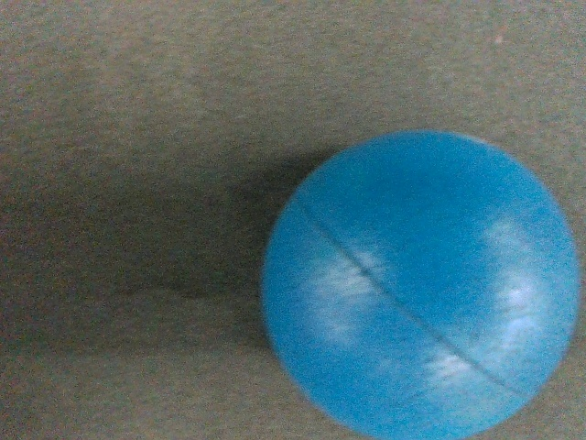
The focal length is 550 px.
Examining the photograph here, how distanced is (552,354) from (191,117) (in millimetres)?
103

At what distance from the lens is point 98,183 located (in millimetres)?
149

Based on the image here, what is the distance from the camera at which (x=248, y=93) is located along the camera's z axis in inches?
5.88

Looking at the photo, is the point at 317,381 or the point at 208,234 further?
the point at 208,234

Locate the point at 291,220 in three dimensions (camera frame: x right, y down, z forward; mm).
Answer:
(0, 0, 106)

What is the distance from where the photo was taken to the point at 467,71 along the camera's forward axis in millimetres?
149

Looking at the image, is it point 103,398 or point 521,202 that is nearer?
point 521,202

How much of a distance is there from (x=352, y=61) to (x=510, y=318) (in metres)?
0.086

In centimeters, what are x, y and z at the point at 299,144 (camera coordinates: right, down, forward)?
(0.2, -2.1, 14.9)

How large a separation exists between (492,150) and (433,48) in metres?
0.056

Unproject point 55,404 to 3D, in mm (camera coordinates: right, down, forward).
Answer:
(-63, 49, 148)

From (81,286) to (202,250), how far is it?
0.033 metres

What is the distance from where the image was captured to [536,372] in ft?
0.308

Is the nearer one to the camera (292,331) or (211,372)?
(292,331)

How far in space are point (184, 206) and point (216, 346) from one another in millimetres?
38

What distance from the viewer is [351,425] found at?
0.346ft

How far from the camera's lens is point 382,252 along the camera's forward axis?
90 millimetres

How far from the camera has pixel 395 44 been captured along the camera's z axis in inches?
5.88

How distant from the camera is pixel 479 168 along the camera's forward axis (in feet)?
0.316

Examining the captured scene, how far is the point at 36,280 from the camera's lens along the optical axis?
5.86 inches

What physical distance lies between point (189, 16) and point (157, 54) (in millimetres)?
13
